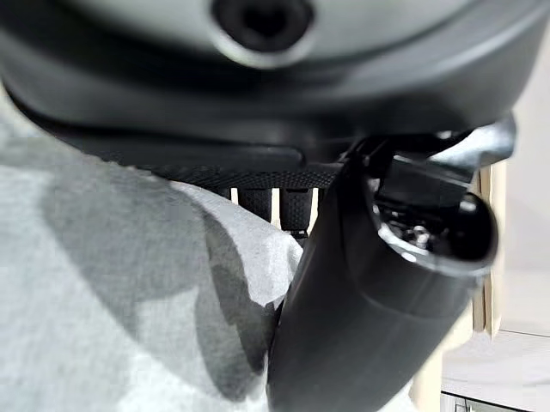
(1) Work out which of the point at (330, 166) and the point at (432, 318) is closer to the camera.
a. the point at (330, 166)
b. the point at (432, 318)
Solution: b. the point at (432, 318)
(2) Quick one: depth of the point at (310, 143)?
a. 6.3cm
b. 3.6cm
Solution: a. 6.3cm
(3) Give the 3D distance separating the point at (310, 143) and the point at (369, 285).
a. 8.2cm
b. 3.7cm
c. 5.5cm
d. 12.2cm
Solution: b. 3.7cm
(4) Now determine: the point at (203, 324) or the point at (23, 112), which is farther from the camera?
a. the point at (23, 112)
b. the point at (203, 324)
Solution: b. the point at (203, 324)
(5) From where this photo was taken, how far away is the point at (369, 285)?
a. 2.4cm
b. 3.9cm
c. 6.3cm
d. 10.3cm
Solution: c. 6.3cm
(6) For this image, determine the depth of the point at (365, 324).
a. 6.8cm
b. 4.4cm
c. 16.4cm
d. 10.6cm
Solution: a. 6.8cm
